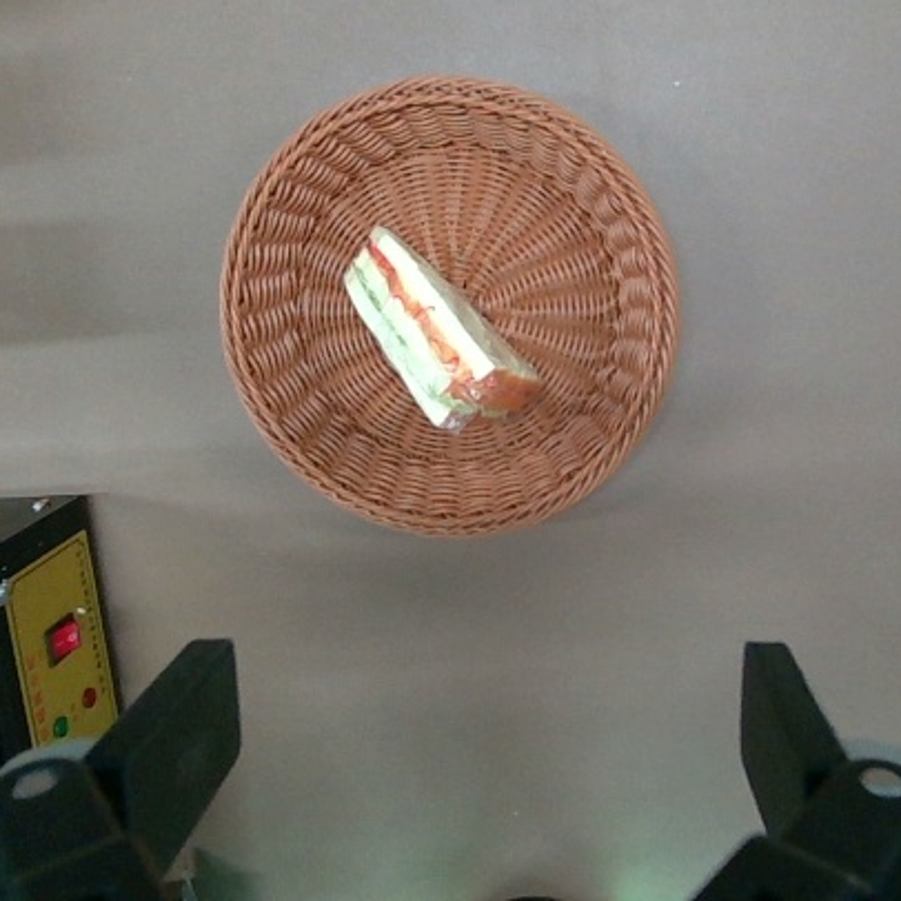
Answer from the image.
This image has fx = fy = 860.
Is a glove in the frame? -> Nope.
Can the camera see the basket right now? -> Yep.
